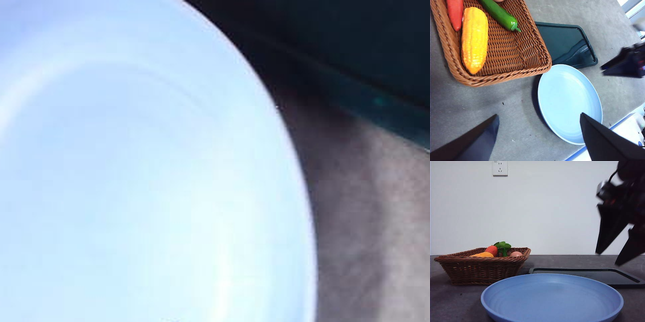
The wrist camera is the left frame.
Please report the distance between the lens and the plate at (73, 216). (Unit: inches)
9.7 in

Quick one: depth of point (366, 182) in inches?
7.1 in

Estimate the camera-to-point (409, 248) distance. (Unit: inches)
6.8 in

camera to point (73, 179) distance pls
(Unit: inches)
9.7 in

